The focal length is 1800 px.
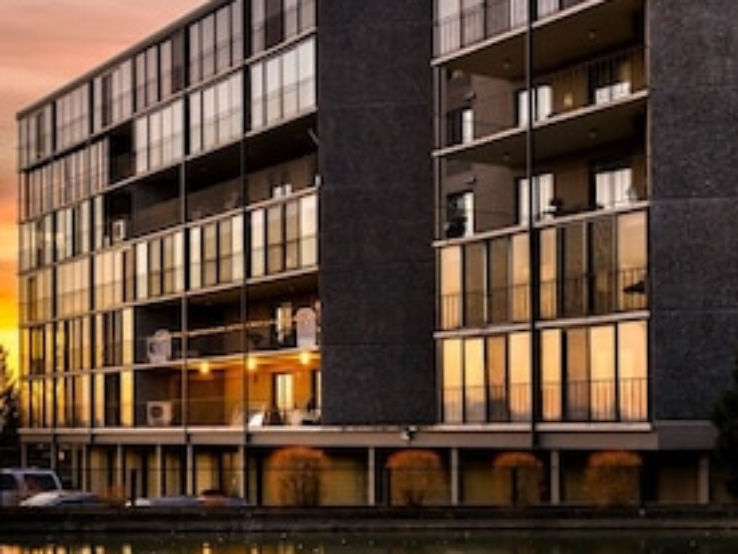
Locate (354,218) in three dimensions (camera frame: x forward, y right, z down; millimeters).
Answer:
(65053, -526, -2126)

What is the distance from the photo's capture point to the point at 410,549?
3765 centimetres

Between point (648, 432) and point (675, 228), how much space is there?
18.5 feet

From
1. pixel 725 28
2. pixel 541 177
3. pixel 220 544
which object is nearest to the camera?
pixel 220 544

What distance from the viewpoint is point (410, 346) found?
64112mm

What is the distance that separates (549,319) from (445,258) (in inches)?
258

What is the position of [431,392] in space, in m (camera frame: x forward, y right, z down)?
(63.62, 2.22, 4.04)

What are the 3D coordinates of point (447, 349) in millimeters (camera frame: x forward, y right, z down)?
(58298, 2552, 2327)

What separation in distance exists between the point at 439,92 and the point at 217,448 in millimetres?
21686

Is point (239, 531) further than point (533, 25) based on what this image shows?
No

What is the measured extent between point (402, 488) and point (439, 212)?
9.27 meters

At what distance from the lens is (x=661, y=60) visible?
49.9 meters

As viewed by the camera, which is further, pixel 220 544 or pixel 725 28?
pixel 725 28

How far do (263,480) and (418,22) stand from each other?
19325 millimetres

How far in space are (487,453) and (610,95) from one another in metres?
12.1

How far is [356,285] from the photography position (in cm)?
6495

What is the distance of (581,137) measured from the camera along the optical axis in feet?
183

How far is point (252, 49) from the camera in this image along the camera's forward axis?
7302cm

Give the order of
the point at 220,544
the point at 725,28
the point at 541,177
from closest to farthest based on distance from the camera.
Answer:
1. the point at 220,544
2. the point at 725,28
3. the point at 541,177

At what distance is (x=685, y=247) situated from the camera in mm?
49363

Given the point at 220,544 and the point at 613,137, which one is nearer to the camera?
the point at 220,544

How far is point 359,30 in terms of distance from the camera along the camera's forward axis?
65.5 metres

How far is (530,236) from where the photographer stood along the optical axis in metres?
55.2
